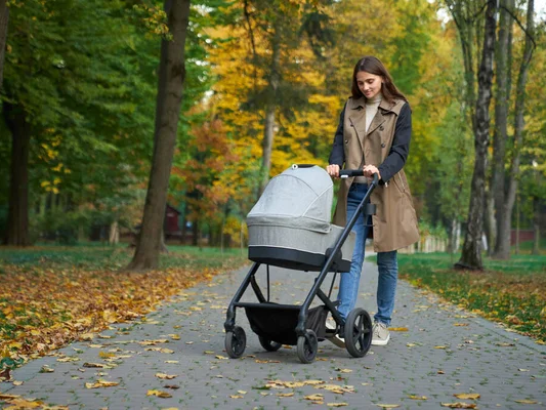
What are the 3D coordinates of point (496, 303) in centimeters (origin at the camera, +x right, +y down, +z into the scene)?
(305, 135, 1214)

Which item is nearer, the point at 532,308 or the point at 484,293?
the point at 532,308

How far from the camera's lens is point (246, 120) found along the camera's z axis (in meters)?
36.4

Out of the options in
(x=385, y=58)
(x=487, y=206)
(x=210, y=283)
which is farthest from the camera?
(x=385, y=58)

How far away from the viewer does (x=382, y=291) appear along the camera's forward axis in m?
7.40

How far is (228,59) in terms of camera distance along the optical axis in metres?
33.4

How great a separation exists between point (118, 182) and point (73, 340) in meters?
24.0

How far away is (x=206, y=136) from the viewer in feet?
114

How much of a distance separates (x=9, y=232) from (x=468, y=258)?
50.9 feet

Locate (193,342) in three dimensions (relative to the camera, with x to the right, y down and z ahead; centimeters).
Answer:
(-70, 120, 777)

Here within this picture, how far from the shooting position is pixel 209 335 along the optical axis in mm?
8343

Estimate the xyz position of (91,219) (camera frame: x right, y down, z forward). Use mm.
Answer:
(-6910, 566, 33894)

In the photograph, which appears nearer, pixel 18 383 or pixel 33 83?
pixel 18 383

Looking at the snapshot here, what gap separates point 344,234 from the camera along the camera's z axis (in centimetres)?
663

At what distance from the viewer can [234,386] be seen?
562cm

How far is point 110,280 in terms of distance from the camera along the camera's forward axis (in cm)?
1543

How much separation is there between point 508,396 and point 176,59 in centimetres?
1290

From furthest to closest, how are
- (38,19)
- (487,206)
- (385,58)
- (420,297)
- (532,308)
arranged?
1. (385,58)
2. (487,206)
3. (38,19)
4. (420,297)
5. (532,308)

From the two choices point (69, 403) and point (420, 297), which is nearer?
point (69, 403)

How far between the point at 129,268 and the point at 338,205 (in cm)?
1112

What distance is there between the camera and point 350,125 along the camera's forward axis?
7.28m

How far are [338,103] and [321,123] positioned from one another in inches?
74.2

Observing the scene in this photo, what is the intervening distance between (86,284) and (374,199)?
27.3 feet
